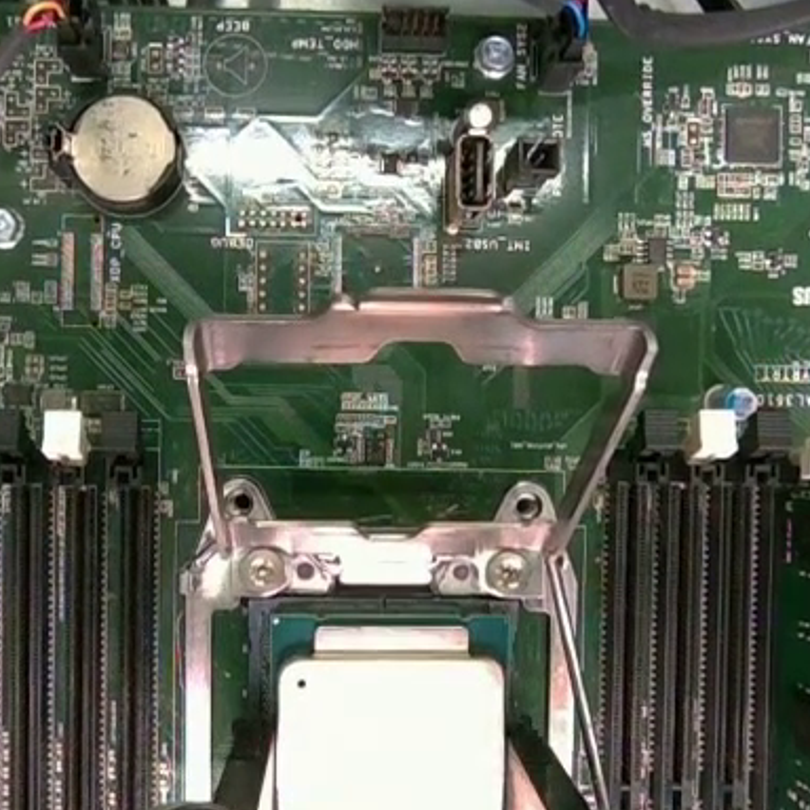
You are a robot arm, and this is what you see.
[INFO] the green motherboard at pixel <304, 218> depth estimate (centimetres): 16.2
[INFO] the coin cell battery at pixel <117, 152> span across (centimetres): 2.3
